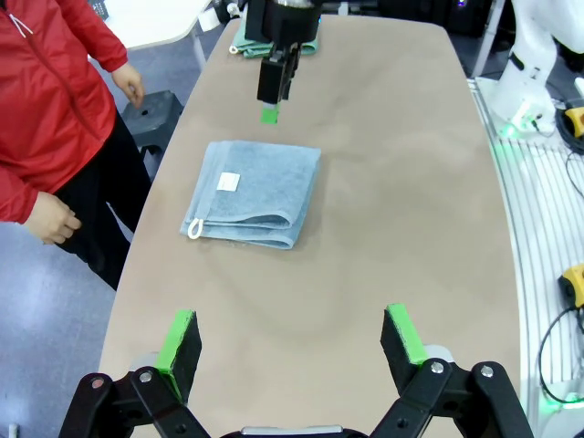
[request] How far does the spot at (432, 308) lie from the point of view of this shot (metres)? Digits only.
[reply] 0.407
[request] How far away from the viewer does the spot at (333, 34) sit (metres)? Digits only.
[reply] 0.722
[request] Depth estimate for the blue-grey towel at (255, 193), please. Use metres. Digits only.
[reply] 0.508
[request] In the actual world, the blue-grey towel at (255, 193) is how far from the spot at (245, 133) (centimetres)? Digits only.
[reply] 13.9
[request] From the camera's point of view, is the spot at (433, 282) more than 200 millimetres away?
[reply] Yes.
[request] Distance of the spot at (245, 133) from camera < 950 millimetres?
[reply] Yes.
